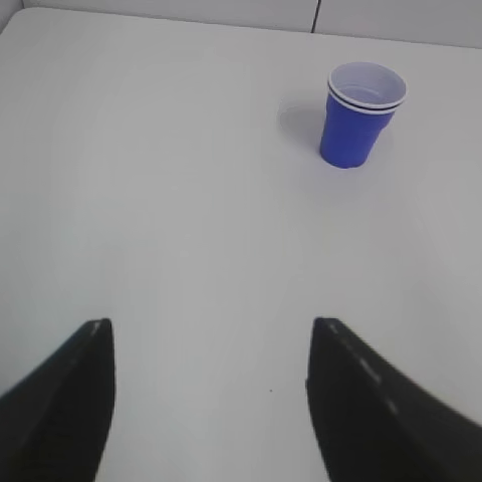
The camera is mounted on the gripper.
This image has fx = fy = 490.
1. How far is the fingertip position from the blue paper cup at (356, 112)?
15 inches.
